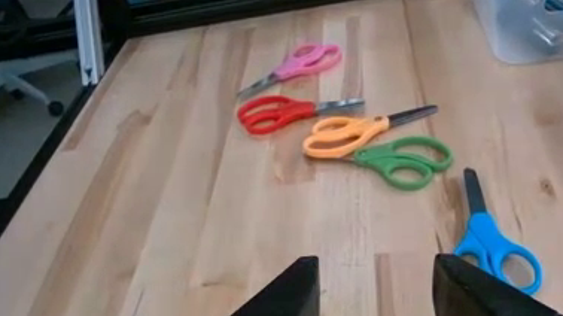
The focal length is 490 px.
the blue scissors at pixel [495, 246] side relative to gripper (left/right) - right
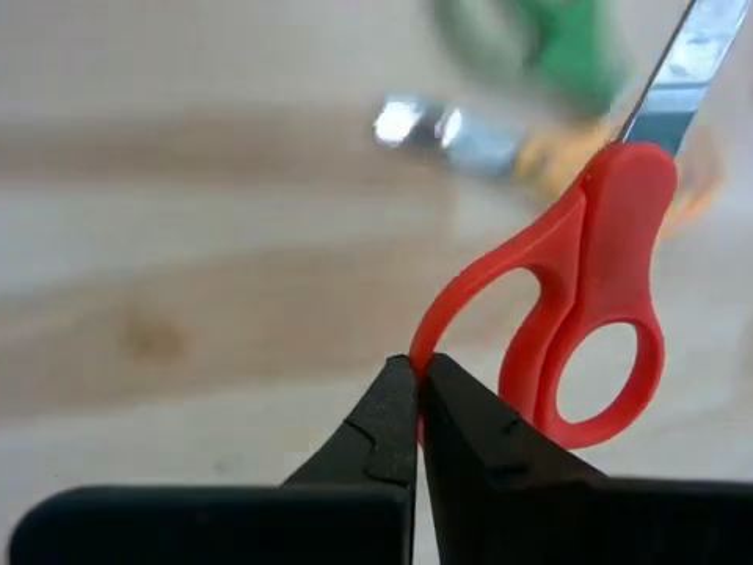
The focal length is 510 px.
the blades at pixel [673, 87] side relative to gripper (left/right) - right
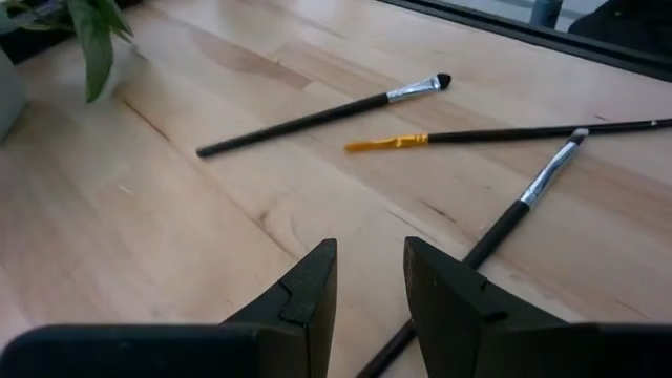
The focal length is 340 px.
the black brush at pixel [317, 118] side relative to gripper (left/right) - left
